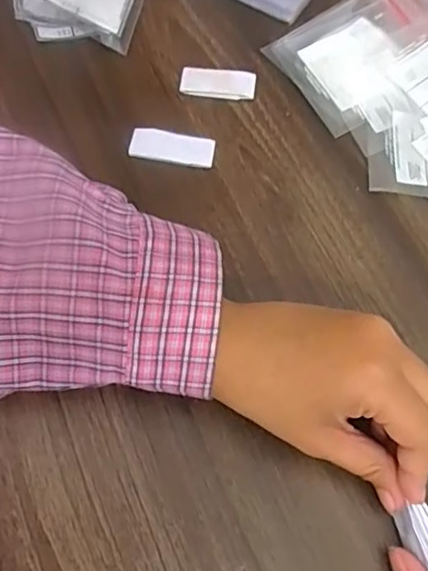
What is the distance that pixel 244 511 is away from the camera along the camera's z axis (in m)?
0.249

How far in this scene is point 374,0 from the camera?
1.218 ft

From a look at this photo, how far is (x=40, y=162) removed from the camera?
0.825ft

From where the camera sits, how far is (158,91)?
33.8 cm

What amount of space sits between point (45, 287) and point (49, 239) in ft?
0.067

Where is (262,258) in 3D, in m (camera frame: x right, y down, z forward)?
(0.026, -0.014, 0.302)

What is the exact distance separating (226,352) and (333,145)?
166 millimetres

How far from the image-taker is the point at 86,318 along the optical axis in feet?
0.763

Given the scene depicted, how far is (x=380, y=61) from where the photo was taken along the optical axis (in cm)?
35.2

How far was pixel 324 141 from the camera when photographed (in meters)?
0.336

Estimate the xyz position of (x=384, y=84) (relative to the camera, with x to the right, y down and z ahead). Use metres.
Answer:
(0.102, -0.121, 0.344)

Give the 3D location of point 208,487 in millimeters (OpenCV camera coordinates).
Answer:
(-2, 93, 253)

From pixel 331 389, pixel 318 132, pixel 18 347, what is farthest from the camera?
pixel 318 132

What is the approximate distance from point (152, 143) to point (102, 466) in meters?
0.178

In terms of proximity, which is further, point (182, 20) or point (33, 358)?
point (182, 20)

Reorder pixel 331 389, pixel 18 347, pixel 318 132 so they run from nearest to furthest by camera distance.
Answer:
pixel 331 389, pixel 18 347, pixel 318 132

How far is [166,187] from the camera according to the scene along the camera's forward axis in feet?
1.031

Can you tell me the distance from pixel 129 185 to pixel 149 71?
0.080 m

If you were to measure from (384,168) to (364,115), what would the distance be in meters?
0.037

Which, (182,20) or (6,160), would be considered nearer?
(6,160)

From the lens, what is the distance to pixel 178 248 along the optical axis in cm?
24.9
